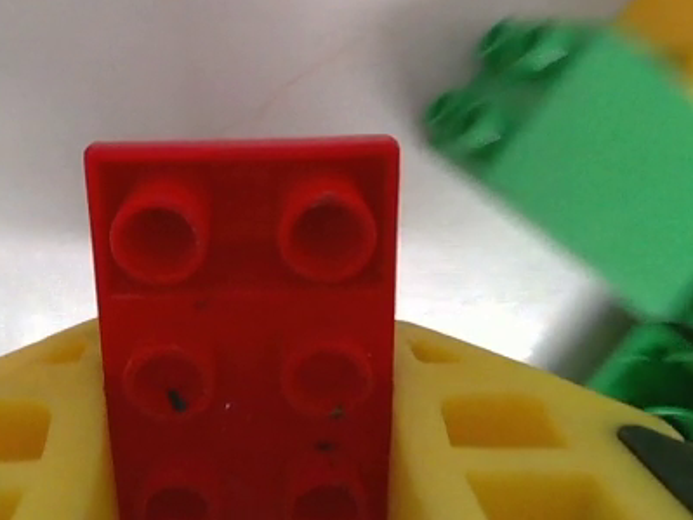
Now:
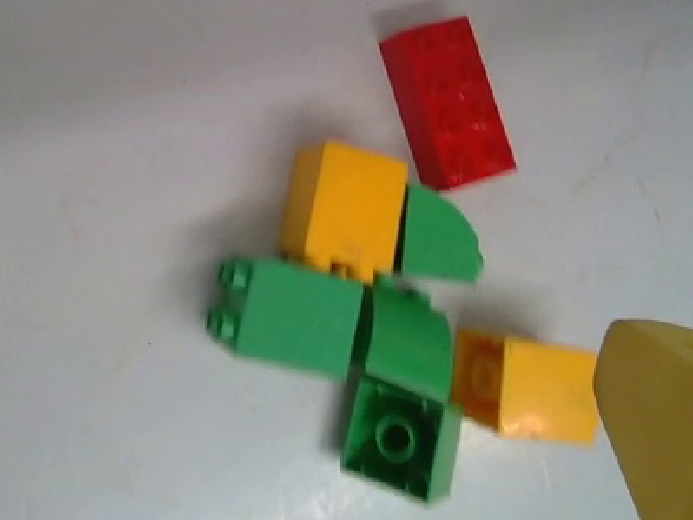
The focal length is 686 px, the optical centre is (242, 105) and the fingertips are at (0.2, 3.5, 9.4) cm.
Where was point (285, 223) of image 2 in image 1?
out of view
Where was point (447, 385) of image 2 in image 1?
out of view
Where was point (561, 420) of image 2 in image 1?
out of view
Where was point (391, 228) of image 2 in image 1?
out of view
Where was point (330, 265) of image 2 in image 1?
out of view
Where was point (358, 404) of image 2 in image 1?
[627, 349]
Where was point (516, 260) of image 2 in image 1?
out of view
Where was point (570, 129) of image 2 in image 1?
out of view
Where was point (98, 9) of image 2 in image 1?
out of view
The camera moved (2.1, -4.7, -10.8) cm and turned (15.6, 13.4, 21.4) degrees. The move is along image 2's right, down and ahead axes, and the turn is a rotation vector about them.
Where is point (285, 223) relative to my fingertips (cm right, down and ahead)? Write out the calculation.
Same point in image 1: out of view, so can't triangulate
Estimated depth ≈ 25.0 cm
Right of the camera = (x − centre x) × depth / focal length = (285 − 242) × 25.0 / 686 = 1.6 cm
Down from the camera = (y − centre y) × depth / focal length = (223 − 105) × 25.0 / 686 = 4.3 cm
Offset = (right, down, depth) − fingertips = (1.6, 4.3, 25.0) − (0.2, 3.5, 9.4) = (1.4, 0.8, 15.6) cm
Would the fingertips close on that exact spot? no
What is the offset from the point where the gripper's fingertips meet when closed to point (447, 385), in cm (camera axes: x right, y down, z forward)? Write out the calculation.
Same point in image 1: out of view, so can't triangulate
Estimated depth ≈ 22.7 cm
Right of the camera = (x − centre x) × depth / focal length = (447 − 242) × 22.7 / 686 = 6.8 cm
Down from the camera = (y − centre y) × depth / focal length = (385 − 105) × 22.7 / 686 = 9.3 cm
Offset = (right, down, depth) − fingertips = (6.8, 9.3, 22.7) − (0.2, 3.5, 9.4) = (6.6, 5.8, 13.3) cm
Would the fingertips close on that exact spot? no
